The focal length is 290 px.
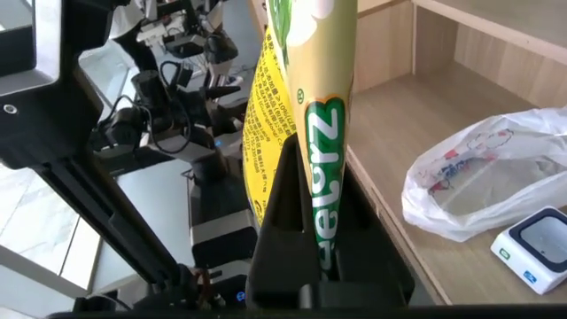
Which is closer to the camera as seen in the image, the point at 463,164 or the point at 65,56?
the point at 65,56

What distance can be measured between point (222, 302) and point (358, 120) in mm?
609

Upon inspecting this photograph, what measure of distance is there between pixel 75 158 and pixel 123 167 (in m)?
0.456

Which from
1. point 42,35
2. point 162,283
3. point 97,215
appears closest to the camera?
point 42,35

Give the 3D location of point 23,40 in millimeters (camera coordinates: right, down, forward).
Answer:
(-203, -93, 227)

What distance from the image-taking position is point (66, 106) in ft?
0.852

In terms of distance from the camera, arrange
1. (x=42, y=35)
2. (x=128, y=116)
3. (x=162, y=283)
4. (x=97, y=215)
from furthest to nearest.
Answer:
(x=128, y=116)
(x=162, y=283)
(x=97, y=215)
(x=42, y=35)

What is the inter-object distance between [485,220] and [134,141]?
0.756 metres

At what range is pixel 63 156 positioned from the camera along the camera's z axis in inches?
11.38

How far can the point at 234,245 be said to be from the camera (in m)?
0.678

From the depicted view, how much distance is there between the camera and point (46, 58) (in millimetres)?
227

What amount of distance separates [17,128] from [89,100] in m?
0.062

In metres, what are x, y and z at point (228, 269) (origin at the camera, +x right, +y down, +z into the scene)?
(-0.120, 0.245, 0.640)

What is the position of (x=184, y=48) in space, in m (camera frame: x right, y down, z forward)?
(-0.552, -0.623, 1.636)

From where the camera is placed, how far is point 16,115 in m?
0.247

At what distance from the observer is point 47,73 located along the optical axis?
0.766 feet

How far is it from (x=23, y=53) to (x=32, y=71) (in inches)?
0.54

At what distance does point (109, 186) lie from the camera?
345 mm

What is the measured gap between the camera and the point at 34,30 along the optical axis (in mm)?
217

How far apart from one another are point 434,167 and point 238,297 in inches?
20.32

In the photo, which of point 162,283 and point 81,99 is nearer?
point 81,99

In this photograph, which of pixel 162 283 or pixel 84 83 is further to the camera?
pixel 162 283

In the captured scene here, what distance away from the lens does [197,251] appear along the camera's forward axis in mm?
671
